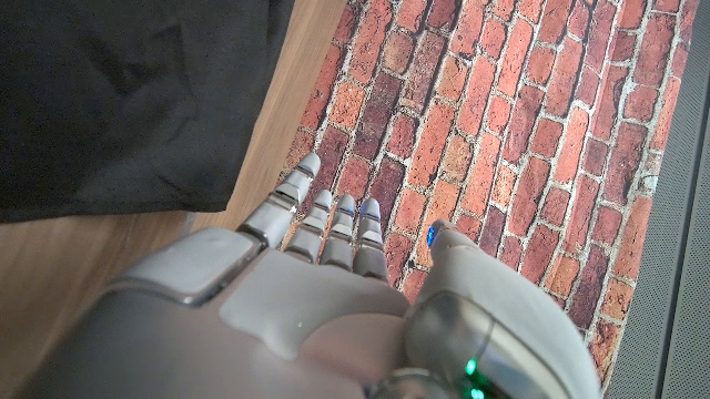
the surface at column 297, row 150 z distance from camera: 519 millimetres
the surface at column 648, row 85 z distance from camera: 615 millimetres
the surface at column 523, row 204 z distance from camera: 594 millimetres
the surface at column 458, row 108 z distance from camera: 566 millimetres
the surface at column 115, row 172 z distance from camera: 132 millimetres
